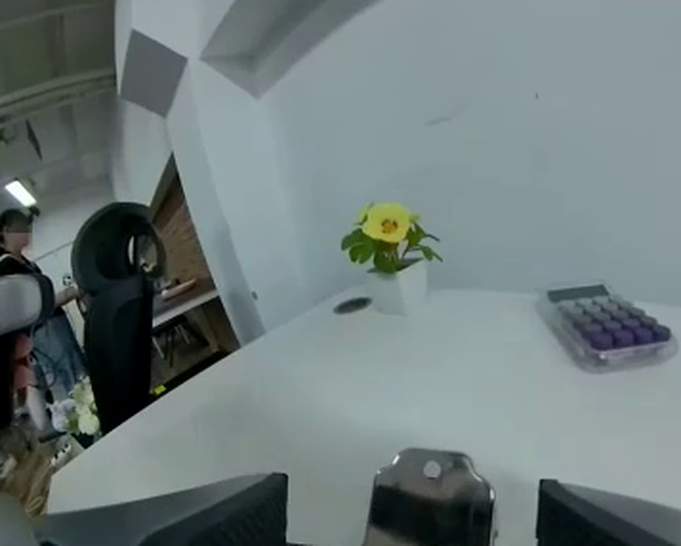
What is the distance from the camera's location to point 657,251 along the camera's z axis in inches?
10.33

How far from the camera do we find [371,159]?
650mm

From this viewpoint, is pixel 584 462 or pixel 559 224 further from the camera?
pixel 559 224

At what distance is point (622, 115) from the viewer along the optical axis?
26.5 cm

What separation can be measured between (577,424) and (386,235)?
285 millimetres

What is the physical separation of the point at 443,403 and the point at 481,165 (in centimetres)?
42.3

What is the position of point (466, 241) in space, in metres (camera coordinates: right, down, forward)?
(0.236, -0.068, 0.522)

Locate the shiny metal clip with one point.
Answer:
(430, 525)

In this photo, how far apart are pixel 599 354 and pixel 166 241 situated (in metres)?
3.287

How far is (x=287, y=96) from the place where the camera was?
80.8 cm

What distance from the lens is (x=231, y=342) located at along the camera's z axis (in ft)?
7.756

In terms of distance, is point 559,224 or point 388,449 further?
point 559,224

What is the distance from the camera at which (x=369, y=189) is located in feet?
2.236

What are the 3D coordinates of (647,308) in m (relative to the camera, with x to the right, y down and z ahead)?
(0.360, 0.021, 0.220)

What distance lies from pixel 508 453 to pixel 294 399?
20.8 centimetres

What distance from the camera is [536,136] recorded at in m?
0.372

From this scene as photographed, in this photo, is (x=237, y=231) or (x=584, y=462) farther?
(x=237, y=231)

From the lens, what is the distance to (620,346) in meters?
0.157
